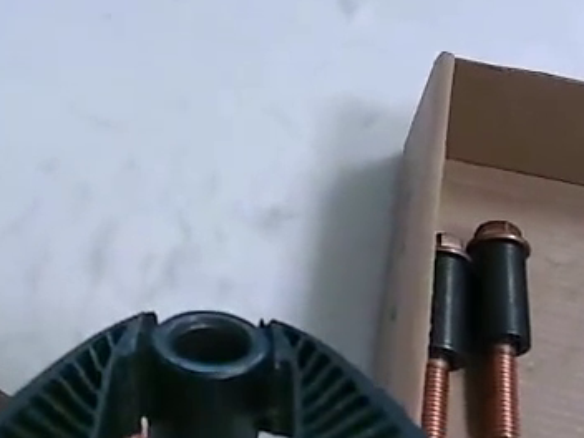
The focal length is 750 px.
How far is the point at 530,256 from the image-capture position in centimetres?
27.7

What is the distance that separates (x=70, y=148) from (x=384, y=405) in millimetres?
207

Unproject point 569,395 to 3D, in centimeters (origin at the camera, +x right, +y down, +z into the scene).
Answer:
(8.8, 5.7, 24.7)

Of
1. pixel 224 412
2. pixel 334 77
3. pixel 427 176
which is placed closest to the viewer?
pixel 224 412

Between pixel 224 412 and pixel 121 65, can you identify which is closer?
pixel 224 412

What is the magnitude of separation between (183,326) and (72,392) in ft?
0.078

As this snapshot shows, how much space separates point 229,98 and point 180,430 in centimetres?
20.5

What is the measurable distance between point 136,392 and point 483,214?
0.194 metres

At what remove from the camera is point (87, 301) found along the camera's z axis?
24.7 cm

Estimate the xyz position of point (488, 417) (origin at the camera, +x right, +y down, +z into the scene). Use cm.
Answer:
(5.9, 5.9, 23.0)

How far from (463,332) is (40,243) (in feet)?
0.478

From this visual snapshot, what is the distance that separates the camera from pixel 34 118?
28.8 cm

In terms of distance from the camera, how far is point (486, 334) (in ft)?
0.781

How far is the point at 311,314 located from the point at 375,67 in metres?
0.127

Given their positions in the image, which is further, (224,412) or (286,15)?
(286,15)

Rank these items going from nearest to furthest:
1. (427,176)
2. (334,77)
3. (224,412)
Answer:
(224,412)
(427,176)
(334,77)

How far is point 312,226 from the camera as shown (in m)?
0.276

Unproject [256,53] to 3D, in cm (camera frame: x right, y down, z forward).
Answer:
(-1.6, -7.2, 32.4)

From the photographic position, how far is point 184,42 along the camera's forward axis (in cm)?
32.3

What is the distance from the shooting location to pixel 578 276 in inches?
10.82

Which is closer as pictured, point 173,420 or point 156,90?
point 173,420

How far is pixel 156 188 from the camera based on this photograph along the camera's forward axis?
0.277m

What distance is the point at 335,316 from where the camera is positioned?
10.06 inches
